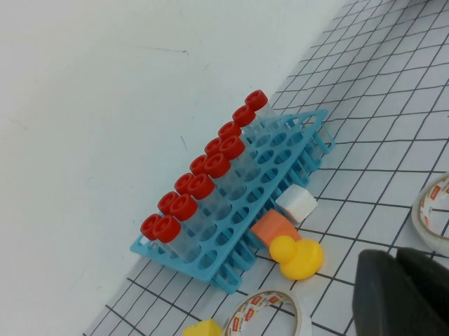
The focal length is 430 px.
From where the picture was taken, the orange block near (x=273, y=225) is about 461 mm away.
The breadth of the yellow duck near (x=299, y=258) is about 51 mm.
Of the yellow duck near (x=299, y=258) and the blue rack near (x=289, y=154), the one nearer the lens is the yellow duck.
